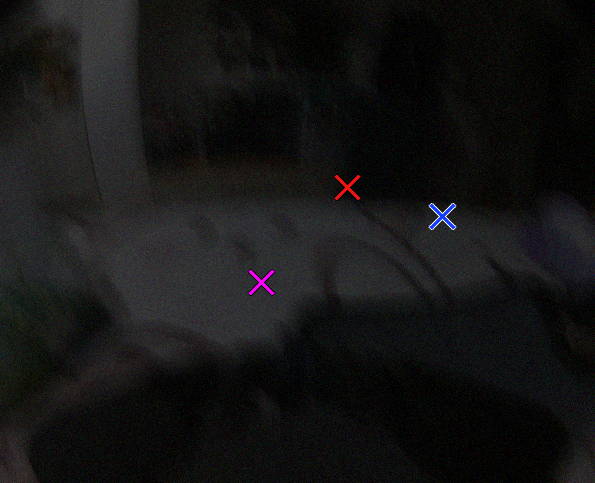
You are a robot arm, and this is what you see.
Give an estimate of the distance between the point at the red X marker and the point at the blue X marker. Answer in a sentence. It comes to 660 millimeters.
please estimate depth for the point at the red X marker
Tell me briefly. Looks like 976 millimeters.
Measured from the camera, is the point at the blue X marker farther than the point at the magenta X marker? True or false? True.
